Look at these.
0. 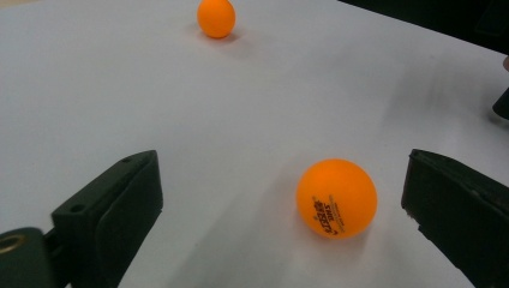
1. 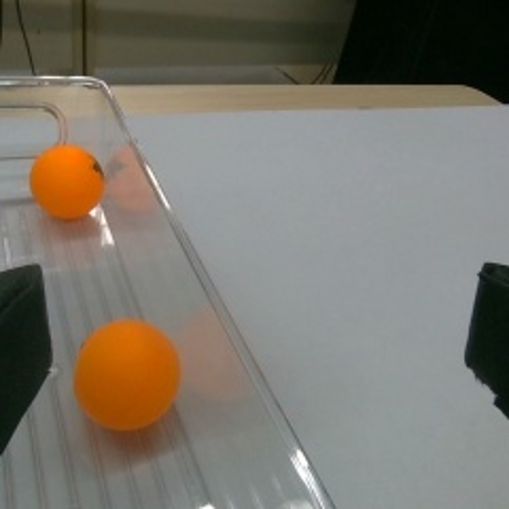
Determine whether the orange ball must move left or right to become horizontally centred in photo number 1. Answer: right
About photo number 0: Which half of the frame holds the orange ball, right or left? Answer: right
